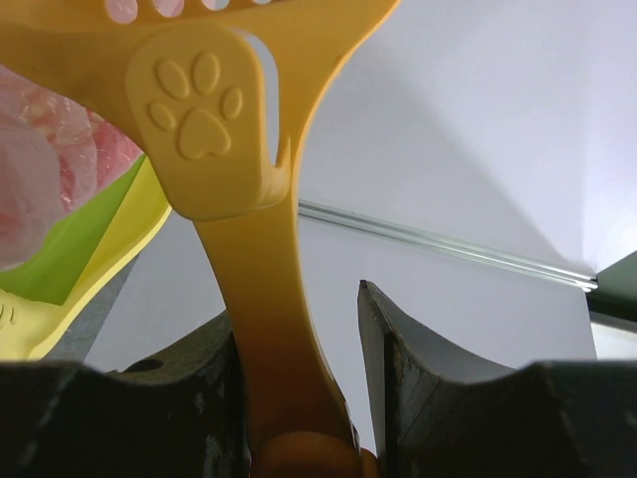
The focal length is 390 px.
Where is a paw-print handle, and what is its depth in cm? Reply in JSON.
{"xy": [195, 89], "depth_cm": 5.9}
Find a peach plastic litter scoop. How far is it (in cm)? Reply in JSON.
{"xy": [177, 80], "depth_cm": 5.9}
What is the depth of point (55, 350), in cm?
52.3
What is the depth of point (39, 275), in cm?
36.9
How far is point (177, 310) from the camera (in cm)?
70.7
